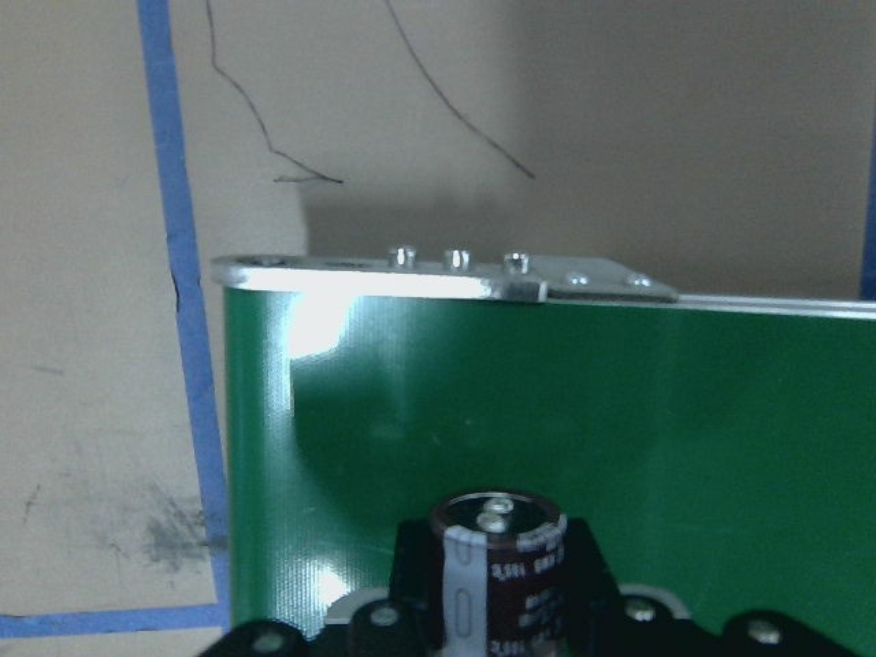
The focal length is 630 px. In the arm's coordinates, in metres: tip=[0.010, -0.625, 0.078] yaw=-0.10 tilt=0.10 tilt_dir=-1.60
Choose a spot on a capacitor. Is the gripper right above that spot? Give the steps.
Capacitor: pixel (497, 582)
Where the gripper would land: (490, 558)
Offset right in the picture ≈ -0.001 m
Offset up in the picture ≈ 0.011 m, after correcting for the viewing angle (in raw pixels, the point is below the landing spot)
Picture right, in the arm's axes = (cos(yaw), sin(yaw)) = (cos(-0.10), sin(-0.10)) = (0.995, -0.100)
Picture up, in the arm's axes = (-sin(yaw), cos(yaw)) = (0.100, 0.995)
Move = offset right * picture right + offset up * picture up = -0.001 * (0.995, -0.100) + 0.011 * (0.100, 0.995) = (0.000, 0.011) m
Goal = tip + move = (0.010, -0.625) + (0.000, 0.011) = (0.010, -0.614) m
Distance to move = sqrt(0.000^2 + 0.011^2) = 0.011 m
Lined up (within 0.02 m)? 0.011 < 0.02, so yes
